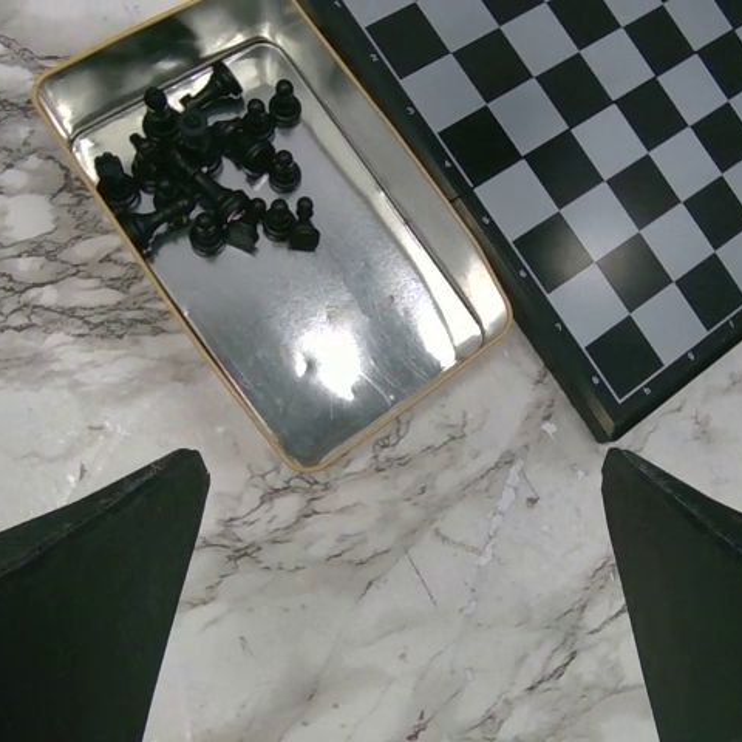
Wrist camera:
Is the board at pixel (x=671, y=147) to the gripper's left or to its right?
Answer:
right
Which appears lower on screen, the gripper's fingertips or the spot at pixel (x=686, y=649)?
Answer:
the spot at pixel (x=686, y=649)
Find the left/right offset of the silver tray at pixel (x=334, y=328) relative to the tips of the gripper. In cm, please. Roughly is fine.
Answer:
4 left
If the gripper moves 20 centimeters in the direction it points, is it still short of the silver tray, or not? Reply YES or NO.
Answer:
NO
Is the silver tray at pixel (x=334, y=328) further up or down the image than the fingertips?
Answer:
up
